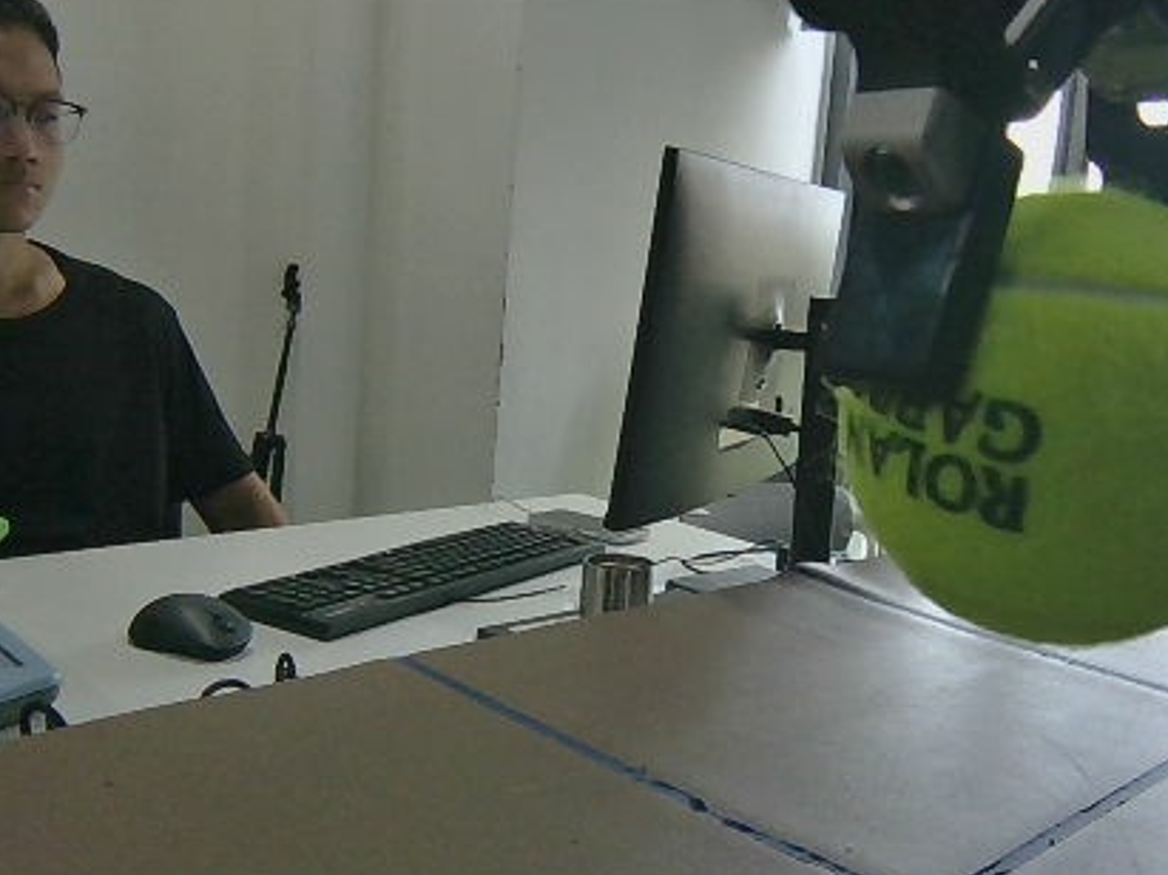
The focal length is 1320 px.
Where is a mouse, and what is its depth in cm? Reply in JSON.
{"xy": [180, 626], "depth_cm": 110.2}
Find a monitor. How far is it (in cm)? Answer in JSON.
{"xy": [743, 251], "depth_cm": 120.9}
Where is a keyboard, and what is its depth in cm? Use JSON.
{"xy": [333, 600], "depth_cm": 122.6}
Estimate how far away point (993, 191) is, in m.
0.237
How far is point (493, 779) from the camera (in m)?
0.674
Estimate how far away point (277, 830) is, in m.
0.596
